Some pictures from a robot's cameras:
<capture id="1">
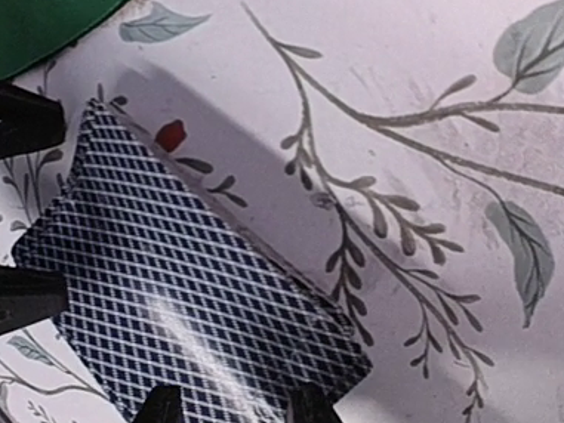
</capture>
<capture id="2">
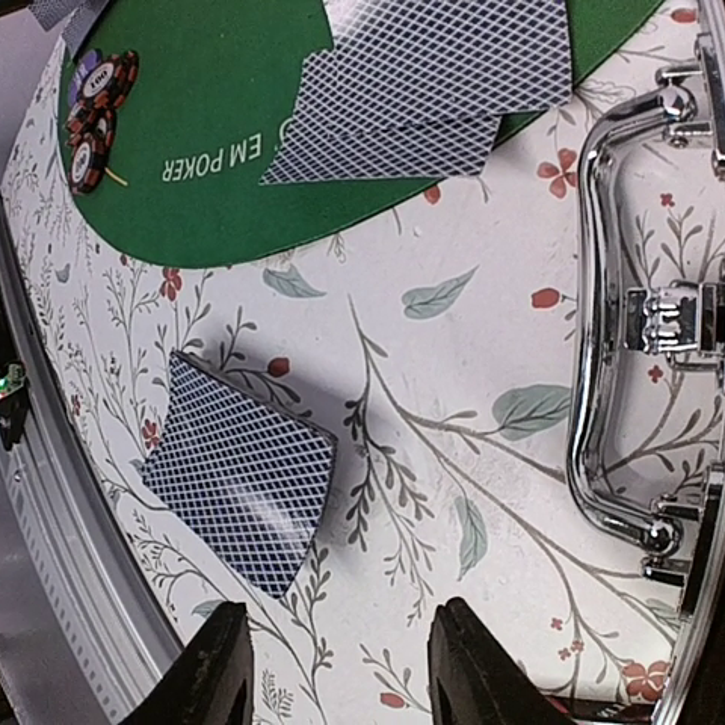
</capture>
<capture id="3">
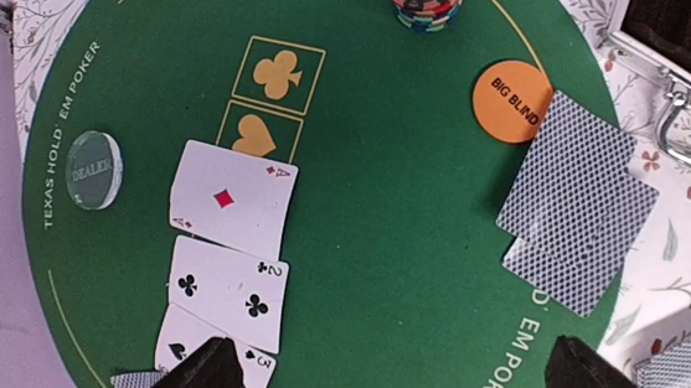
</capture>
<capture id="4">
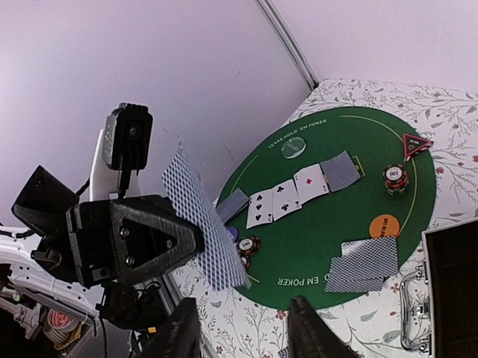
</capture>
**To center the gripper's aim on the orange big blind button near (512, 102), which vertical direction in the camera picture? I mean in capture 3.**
up

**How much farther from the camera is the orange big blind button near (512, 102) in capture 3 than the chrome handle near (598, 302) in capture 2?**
12.2 cm

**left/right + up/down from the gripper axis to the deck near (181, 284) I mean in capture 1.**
left: 1.2 cm / up: 0.9 cm

